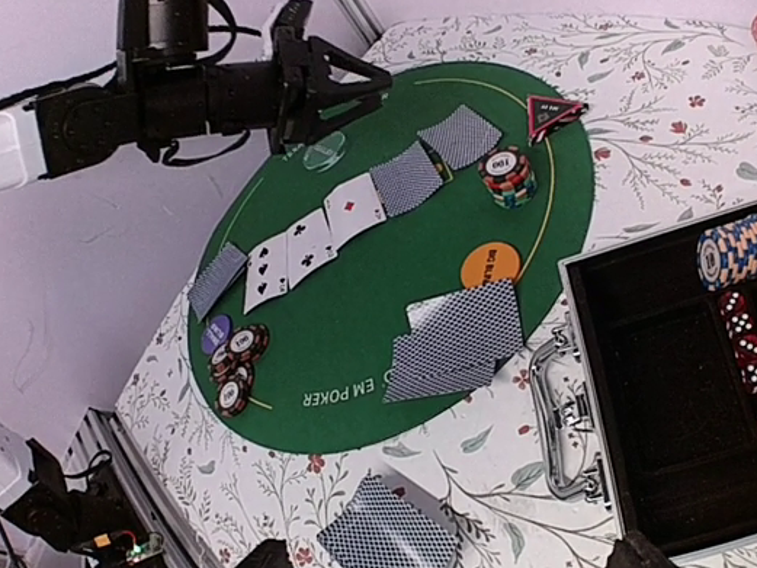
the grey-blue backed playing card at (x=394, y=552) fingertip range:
9.3 inches
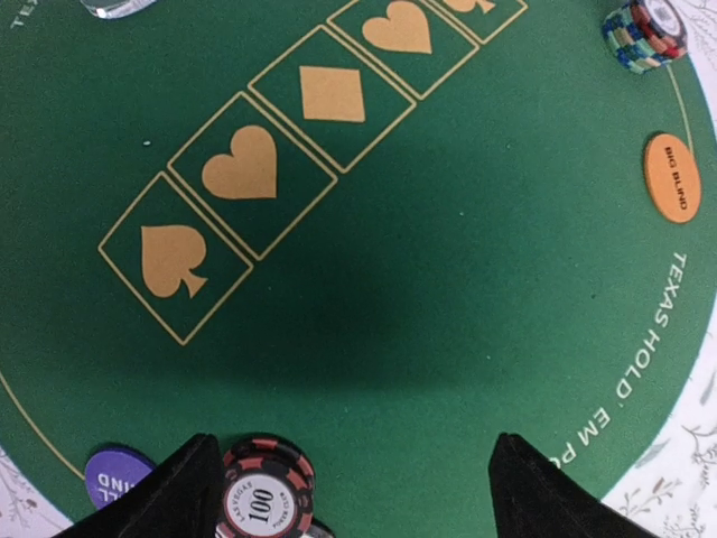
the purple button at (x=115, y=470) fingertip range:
4.6 inches
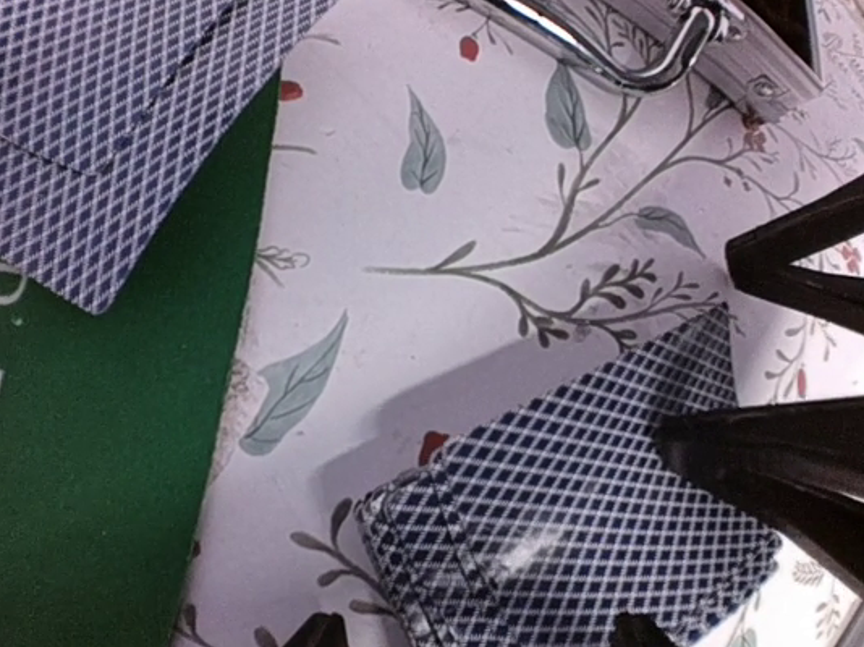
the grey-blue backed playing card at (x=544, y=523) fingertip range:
1.0 inches
